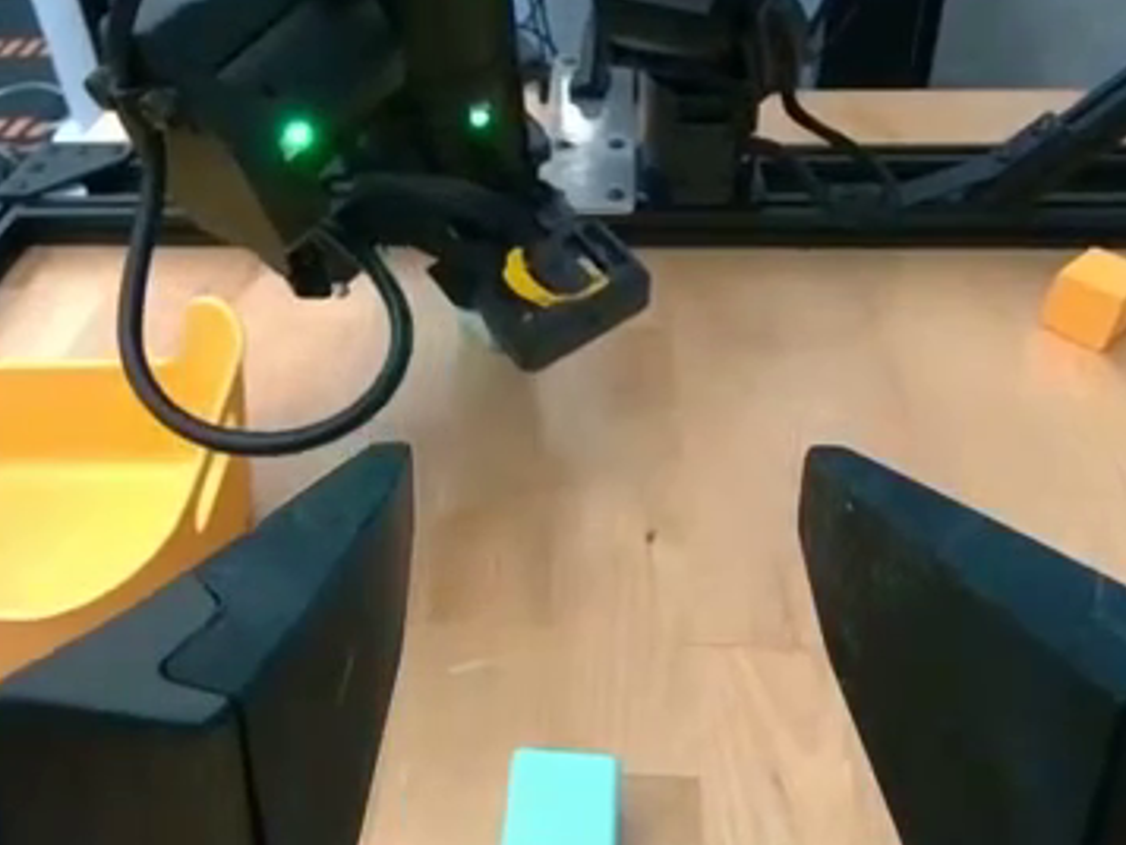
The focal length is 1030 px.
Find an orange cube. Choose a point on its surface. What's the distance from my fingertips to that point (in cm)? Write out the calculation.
Where the fingertips would meet: pixel (611, 507), depth: about 11.0 cm
Orange cube: pixel (1099, 285), depth: about 43.0 cm
Forward = object depth - fingertip depth = 43.0 - 11.0 = 32.0 cm
Right of the fingertips: about 23.7 cm
Down from the fingertips: about -3.8 cm
Distance = sqrt(forward^2 + right^2 + down^2) = sqrt(32.0^2 + 23.7^2 + (-3.8)^2) = 40.0 cm
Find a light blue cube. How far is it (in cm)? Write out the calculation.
Position in the image: (559, 827)
Edges: (506, 816), (616, 819)
Size in pixels = sqrt((616 - 506)^2 + (819 - 816)^2) = 110 px
True size: about 2.9 cm
Depth = focal length * true size / size in pixels = 1030 * 2.9 / 110 = 27.2 cm
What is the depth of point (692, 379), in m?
0.442
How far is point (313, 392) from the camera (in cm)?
44.8
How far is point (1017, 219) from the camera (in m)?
0.502
